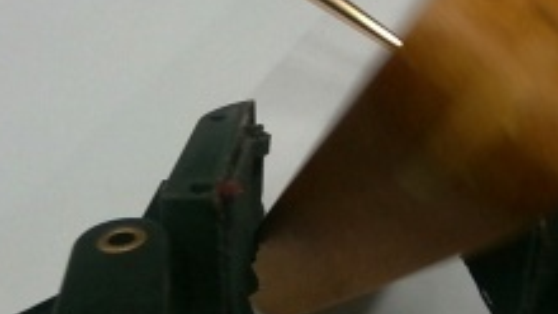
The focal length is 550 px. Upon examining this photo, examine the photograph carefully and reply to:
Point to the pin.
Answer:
[346,6]

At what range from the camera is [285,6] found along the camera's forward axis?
0.771ft

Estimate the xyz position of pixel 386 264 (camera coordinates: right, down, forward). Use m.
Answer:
(0.018, 0.018, 0.093)

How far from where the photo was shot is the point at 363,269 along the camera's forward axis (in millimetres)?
99

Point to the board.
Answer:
[518,69]

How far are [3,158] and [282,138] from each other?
0.104 metres

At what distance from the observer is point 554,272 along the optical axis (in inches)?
2.73

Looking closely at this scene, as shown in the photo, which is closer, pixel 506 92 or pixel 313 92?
pixel 506 92

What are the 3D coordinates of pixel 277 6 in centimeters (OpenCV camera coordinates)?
(0.0, -6.5, 23.6)

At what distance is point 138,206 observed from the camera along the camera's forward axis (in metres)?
0.182

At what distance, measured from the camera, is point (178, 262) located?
7.4 cm

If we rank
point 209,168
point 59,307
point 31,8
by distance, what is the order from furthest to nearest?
point 31,8 → point 209,168 → point 59,307

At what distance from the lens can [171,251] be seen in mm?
73

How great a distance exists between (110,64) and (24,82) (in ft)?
0.122

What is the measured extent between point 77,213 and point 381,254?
125mm

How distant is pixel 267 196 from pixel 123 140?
0.061 m

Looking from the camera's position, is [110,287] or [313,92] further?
[313,92]

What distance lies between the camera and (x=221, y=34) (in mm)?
230

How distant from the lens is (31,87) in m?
0.230
